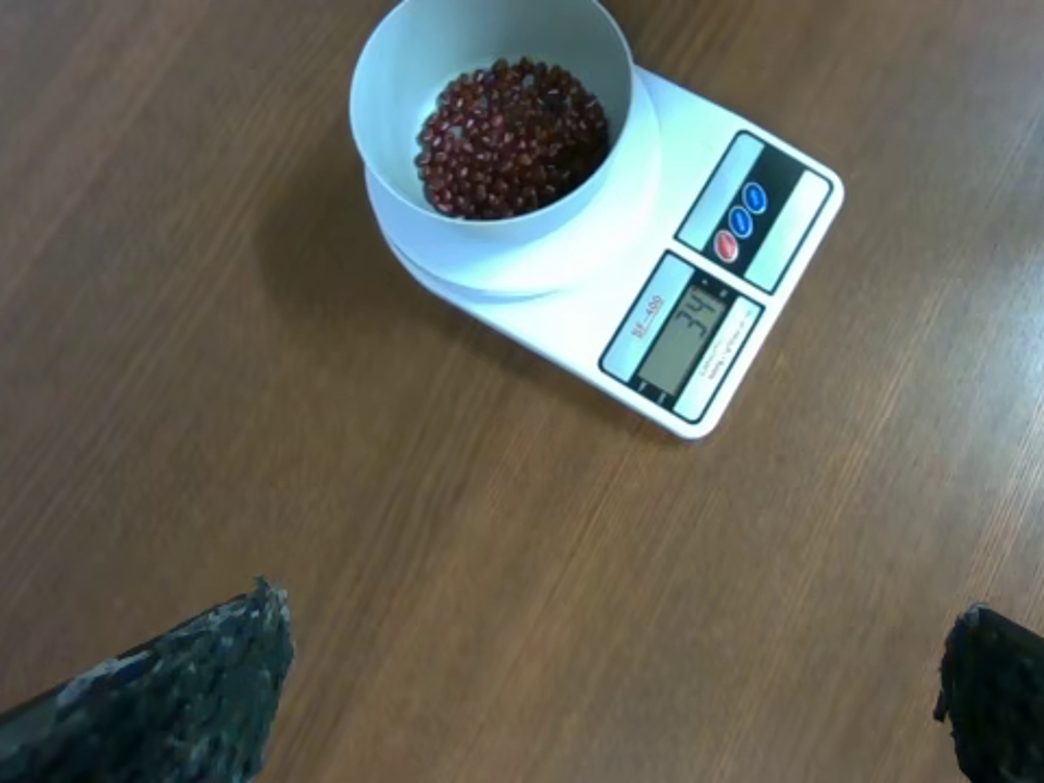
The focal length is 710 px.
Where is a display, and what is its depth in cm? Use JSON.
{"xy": [697, 316], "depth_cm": 33.9}
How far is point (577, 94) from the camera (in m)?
0.33
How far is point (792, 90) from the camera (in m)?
0.38
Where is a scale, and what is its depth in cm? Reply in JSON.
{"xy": [642, 294], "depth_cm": 33.9}
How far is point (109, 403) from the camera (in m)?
0.37
